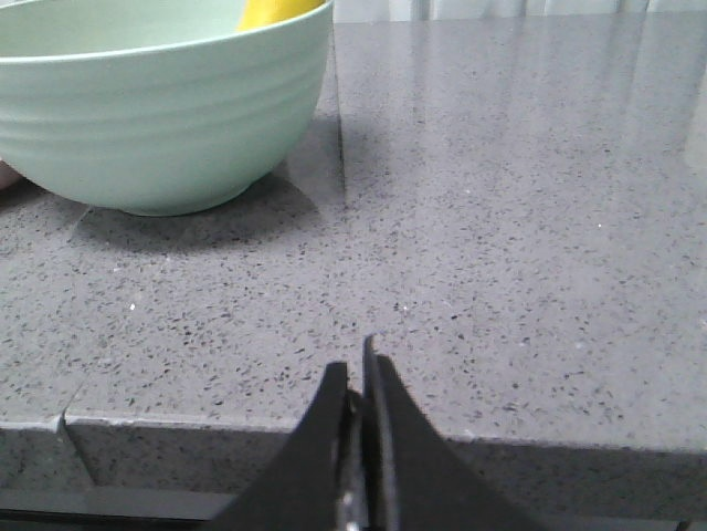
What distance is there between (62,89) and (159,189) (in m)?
0.059

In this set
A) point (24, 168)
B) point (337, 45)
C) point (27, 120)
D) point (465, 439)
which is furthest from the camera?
point (337, 45)

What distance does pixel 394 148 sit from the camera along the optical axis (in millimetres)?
360

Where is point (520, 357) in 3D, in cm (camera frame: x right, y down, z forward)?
(6.1, 3.8, 19.6)

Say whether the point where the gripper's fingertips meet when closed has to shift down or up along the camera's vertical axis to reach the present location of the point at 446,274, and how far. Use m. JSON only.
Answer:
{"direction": "up", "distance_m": 0.022}

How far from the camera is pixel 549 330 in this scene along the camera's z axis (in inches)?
8.15

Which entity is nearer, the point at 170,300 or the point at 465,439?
the point at 465,439

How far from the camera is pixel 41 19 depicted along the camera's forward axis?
13.01 inches

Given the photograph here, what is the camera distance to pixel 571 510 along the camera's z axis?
7.00 inches

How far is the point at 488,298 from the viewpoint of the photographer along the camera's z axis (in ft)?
0.737

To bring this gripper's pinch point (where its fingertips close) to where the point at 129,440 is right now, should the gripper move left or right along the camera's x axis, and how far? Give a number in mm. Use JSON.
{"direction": "left", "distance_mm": 77}

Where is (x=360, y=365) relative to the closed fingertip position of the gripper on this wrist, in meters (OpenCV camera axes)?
(0.001, 0.009, 0.079)

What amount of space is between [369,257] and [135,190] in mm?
111

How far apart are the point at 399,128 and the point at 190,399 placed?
0.852 feet

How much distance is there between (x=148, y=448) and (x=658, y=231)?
239 millimetres

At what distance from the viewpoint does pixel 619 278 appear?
23.2 cm

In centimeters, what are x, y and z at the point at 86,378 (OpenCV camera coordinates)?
(-9.5, 4.6, 19.9)

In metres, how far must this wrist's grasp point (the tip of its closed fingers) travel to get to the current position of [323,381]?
0.018

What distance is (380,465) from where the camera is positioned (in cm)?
7.9

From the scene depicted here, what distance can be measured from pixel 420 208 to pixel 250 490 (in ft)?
0.764

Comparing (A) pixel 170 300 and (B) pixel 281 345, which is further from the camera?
(A) pixel 170 300

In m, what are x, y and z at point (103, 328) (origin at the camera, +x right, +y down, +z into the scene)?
(-0.100, 0.030, 0.222)

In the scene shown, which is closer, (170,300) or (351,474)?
(351,474)

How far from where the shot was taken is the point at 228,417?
18.0 centimetres

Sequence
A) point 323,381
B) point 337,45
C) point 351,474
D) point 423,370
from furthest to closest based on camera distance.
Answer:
point 337,45, point 423,370, point 323,381, point 351,474

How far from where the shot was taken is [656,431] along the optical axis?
16.7cm

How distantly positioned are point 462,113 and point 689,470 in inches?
11.66
